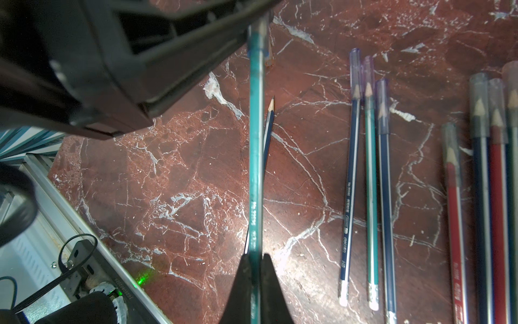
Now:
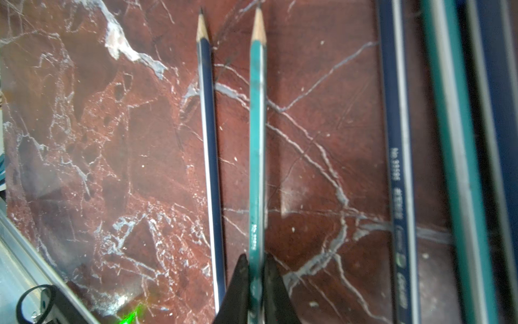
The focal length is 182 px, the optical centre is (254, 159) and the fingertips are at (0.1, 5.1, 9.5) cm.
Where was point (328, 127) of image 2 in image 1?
[324, 167]
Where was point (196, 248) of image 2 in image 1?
[236, 219]
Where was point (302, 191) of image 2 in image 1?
[306, 195]
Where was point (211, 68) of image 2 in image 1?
[271, 124]
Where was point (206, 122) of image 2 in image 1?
[260, 149]
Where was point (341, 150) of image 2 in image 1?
[328, 179]
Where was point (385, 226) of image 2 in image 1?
[341, 217]
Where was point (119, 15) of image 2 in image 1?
[219, 77]
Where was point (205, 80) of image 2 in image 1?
[268, 130]
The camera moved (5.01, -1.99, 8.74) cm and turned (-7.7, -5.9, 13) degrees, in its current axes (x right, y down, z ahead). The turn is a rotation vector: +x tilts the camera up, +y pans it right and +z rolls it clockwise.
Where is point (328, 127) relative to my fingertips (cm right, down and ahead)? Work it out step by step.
In image 1: (324, 167)
Lens distortion: small
With the camera's turn undone = (324, 167) rotated by (7.7, 5.9, -13) degrees = (344, 123)
Disparity in x = 344 - 328 = 16 px
Pixels from centre = 344 - 254 = 90 px
Depth = (focal length * move right - pixels from centre * move ahead) / disparity = (182 * 5.01 - 90 * 8.74) / 16 = (911.82 - 786.6) / 16 = 125.22 / 16 = 7.8 cm
Right of the camera = (x - centre x) * depth / focal length = (328 - 254) * 7.8 / 182 = 3.2 cm
Down from the camera = (y - centre y) * depth / focal length = (127 - 159) * 7.8 / 182 = -1.4 cm
Offset = (right, down, depth) - fingertips = (3.2, -1.4, 7.8) - (0.1, 5.1, 9.5) = (3.1, -6.5, -1.7) cm
Would closing now pinch that exact spot? no
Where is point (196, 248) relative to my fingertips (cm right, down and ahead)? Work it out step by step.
In image 1: (236, 219)
Lens distortion: small
With the camera's turn undone = (236, 219) rotated by (7.7, 5.9, -13) degrees = (266, 193)
Disparity in x = 266 - 196 = 70 px
Pixels from centre = 266 - 254 = 12 px
Depth = (focal length * move right - pixels from centre * move ahead) / disparity = (182 * 5.01 - 12 * 8.74) / 70 = (911.82 - 104.88) / 70 = 806.94 / 70 = 11.5 cm
Right of the camera ≈ -3.7 cm
Down from the camera ≈ 5.2 cm
Offset = (right, down, depth) - fingertips = (-3.7, 5.2, 11.5) - (0.1, 5.1, 9.5) = (-3.8, 0.1, 2.0) cm
Would closing now pinch that exact spot? no
